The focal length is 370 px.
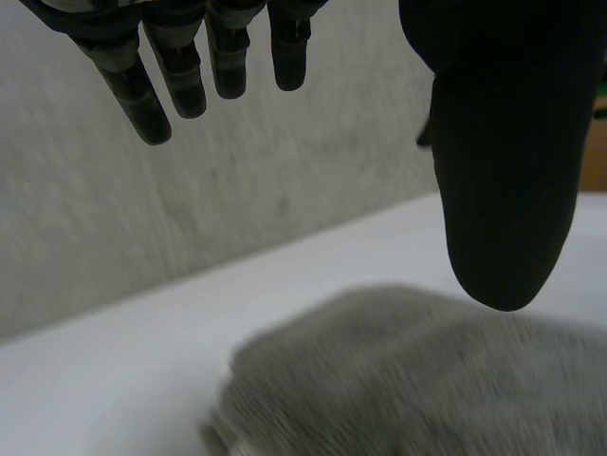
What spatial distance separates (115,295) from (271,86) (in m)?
0.418

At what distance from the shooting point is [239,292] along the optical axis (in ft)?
1.629

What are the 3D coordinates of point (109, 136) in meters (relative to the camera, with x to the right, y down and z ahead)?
(-0.270, -0.131, 0.513)

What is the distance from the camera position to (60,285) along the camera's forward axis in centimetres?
50.0

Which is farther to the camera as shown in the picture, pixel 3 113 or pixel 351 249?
pixel 351 249

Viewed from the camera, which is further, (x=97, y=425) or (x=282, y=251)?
(x=282, y=251)

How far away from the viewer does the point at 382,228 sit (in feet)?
2.261

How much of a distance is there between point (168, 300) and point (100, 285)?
4.12 inches

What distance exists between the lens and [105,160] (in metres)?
0.514

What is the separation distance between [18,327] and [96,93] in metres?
0.324

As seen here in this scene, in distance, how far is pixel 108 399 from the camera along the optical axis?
0.311m

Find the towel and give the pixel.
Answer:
(398, 380)

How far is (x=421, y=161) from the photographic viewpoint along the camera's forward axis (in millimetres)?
870

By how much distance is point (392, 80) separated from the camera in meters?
0.789

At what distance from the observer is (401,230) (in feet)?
2.160

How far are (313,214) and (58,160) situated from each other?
41.6 centimetres

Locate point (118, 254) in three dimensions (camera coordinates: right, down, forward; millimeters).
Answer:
(-270, 33, 536)

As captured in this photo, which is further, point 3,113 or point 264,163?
point 264,163
